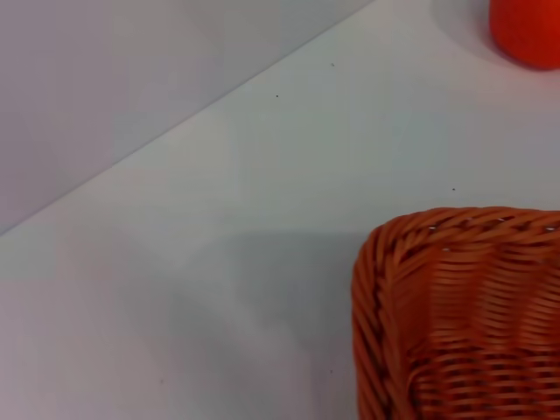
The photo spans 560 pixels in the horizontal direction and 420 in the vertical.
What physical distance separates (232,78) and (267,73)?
0.112 feet

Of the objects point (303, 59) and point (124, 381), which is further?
point (303, 59)

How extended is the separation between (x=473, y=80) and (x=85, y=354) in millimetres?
315

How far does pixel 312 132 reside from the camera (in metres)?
0.36

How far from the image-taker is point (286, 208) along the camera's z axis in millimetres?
326

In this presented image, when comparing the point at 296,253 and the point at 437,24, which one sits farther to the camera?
the point at 437,24

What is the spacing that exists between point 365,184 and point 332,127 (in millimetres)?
50

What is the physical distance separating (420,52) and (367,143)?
10.1 cm

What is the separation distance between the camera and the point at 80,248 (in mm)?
307

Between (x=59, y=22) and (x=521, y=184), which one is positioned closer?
(x=59, y=22)

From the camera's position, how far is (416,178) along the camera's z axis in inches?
13.48

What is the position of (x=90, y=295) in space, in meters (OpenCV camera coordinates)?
(-0.100, 0.046, 0.294)

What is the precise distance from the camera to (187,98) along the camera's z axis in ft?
1.12

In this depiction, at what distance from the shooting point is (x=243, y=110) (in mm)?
365

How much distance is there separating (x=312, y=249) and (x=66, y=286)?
0.457 ft

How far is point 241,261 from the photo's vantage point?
1.006 ft

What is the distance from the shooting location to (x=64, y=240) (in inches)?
12.16

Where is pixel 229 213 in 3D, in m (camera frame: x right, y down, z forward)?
(-0.027, 0.000, 0.323)

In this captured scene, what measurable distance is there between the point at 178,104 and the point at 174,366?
0.16 m

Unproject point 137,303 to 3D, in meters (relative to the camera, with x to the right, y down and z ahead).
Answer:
(-0.074, 0.050, 0.293)

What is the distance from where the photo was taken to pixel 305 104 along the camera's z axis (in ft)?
1.22
